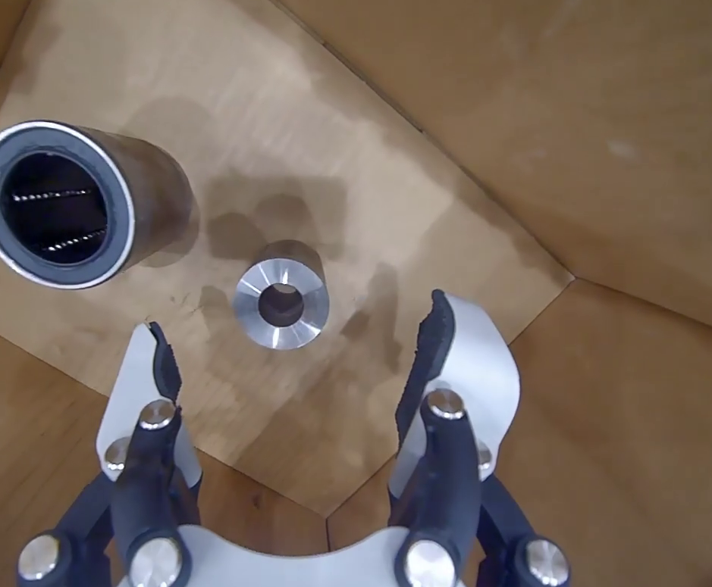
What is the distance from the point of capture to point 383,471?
227 mm

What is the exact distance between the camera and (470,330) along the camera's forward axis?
0.096 m

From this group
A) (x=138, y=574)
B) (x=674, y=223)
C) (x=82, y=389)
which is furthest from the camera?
(x=82, y=389)

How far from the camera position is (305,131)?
0.547 feet

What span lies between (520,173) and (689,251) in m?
0.059

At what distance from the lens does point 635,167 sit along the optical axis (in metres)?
0.092

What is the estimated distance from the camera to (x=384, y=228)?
18.5 cm

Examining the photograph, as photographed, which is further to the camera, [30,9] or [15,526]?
[30,9]

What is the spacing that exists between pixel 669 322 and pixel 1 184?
24.2cm

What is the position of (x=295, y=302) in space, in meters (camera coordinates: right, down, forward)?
(-0.026, 0.004, 0.146)

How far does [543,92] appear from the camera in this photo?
0.092 m

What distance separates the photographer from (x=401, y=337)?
204mm

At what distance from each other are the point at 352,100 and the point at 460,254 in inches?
3.58

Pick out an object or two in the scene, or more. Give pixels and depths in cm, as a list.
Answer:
- small shiny metal sleeve (282, 295): 14.4 cm
- large dark metal cylinder (63, 206): 12.2 cm

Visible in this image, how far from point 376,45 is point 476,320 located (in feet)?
0.329

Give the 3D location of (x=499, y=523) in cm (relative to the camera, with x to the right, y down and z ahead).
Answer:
(3.2, 5.1, 7.8)

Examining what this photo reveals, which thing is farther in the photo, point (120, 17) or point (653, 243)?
point (120, 17)

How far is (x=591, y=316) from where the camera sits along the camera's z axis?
18.2 centimetres
